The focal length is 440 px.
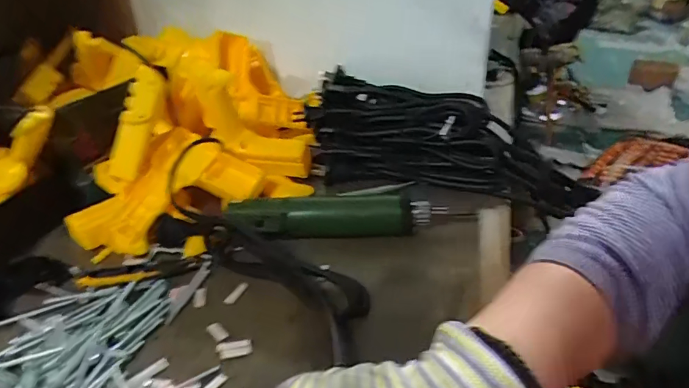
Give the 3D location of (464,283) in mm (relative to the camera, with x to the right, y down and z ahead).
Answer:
(107, 80, 395)

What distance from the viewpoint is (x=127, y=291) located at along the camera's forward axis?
387 mm

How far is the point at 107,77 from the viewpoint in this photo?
0.537m

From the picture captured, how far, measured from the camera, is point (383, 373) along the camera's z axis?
0.226 meters

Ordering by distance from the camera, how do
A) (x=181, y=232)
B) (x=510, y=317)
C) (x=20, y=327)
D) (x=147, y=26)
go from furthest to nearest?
(x=147, y=26), (x=181, y=232), (x=20, y=327), (x=510, y=317)

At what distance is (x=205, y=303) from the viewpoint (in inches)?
15.05

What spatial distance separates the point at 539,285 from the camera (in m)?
0.260

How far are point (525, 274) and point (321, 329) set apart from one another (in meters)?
0.166

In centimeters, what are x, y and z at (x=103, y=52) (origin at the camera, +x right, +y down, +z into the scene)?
(-27.7, -16.3, 51.0)

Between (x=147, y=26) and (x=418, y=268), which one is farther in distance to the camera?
(x=147, y=26)

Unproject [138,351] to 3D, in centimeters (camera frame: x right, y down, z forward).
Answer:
(-15.8, 12.0, 33.9)

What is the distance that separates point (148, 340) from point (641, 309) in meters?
0.343

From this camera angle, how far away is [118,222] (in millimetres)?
447

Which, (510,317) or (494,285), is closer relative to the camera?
(510,317)

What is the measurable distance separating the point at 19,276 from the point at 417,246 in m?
0.367

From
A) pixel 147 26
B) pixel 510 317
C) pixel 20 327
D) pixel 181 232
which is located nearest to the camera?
pixel 510 317

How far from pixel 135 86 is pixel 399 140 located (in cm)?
29.1

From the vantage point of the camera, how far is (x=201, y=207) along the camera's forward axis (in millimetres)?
510

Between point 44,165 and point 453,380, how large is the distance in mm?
506

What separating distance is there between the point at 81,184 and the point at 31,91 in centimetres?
12.9

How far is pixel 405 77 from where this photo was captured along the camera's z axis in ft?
2.238

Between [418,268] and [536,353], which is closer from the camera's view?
[536,353]

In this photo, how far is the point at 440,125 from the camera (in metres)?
0.517
